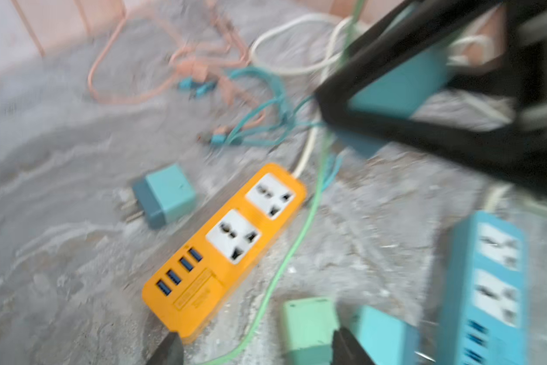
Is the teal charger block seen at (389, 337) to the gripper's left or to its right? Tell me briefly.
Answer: My answer: right.
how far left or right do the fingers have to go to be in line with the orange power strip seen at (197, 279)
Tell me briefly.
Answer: Around 4.5 centimeters left.
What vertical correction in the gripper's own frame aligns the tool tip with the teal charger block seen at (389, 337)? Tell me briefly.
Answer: Move 10.9 centimeters down.
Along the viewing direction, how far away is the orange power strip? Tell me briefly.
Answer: About 21.7 centimeters.
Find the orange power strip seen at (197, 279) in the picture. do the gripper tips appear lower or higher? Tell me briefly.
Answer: The gripper tips are lower in the picture.
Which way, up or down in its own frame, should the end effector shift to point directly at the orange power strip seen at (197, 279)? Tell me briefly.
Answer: Move the gripper down.
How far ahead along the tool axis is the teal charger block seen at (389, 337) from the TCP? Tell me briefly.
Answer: Roughly 8.0 centimeters ahead of the tips.
